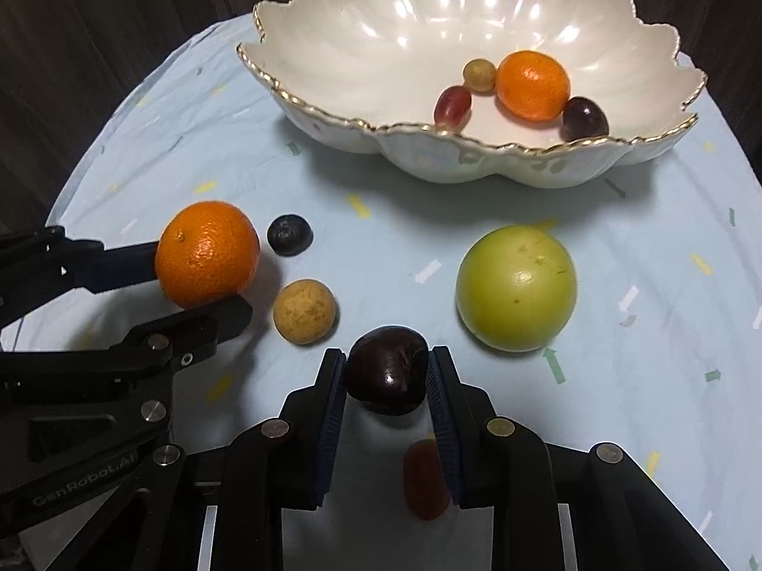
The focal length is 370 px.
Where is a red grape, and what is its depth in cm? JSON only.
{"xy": [425, 478], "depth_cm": 11.3}
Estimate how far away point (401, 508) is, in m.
0.12
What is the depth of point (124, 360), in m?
0.08
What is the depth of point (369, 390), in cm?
10.8
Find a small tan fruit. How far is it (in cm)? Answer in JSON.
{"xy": [304, 312], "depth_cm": 14.2}
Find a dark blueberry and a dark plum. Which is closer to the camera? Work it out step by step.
Dark blueberry: pixel (289, 235), depth ≈ 17.3 cm
Dark plum: pixel (388, 378), depth ≈ 10.7 cm
Depths: 10.7 < 17.3
Closer to the camera: dark plum
